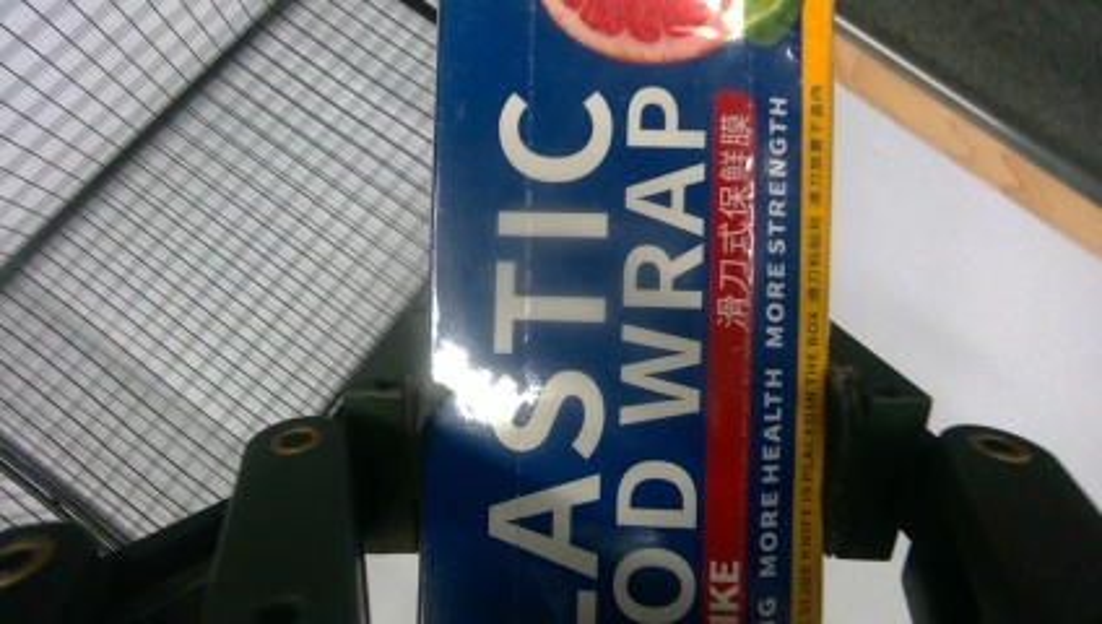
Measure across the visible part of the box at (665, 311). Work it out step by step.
Actual size ≈ 4.5 cm
Edges: (433, 309), (828, 314)
Size in the image = sqrt((828 - 433)^2 + (314 - 309)^2) = 395 px
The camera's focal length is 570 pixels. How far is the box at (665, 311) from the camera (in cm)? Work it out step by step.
Distance from the camera = focal length * actual size / size in the image = 570 * 4.5 / 395 = 6.5 cm
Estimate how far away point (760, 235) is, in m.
0.065
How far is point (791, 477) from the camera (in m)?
0.063
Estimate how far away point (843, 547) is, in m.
0.065
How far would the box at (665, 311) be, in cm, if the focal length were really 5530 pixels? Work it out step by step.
Distance from the camera = focal length * actual size / size in the image = 5530 * 4.5 / 395 = 63.0 cm
